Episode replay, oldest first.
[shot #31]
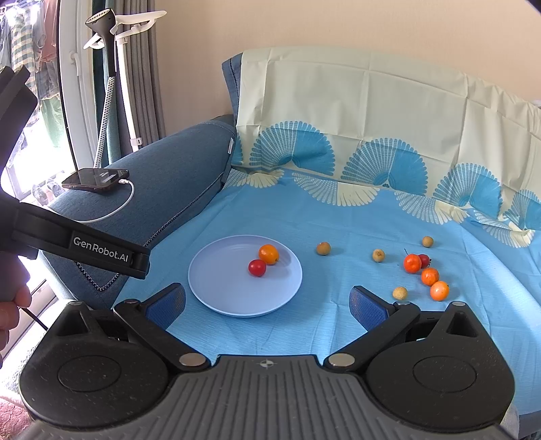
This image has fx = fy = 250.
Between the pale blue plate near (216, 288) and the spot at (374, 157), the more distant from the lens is the spot at (374, 157).
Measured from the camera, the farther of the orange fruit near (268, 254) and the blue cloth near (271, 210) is the blue cloth.
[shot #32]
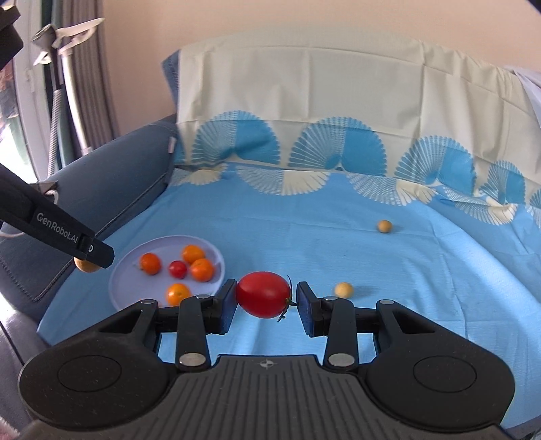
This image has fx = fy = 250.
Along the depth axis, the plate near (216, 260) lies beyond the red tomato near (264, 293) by 27.8 cm.
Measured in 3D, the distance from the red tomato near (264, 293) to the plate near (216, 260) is 29.1 cm.
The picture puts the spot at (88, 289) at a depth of 34.6 cm.
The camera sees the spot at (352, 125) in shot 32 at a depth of 59.4 cm.
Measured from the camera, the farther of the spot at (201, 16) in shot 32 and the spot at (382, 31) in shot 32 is the spot at (201, 16) in shot 32.
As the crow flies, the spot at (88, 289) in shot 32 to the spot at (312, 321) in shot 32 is 42.0 cm.
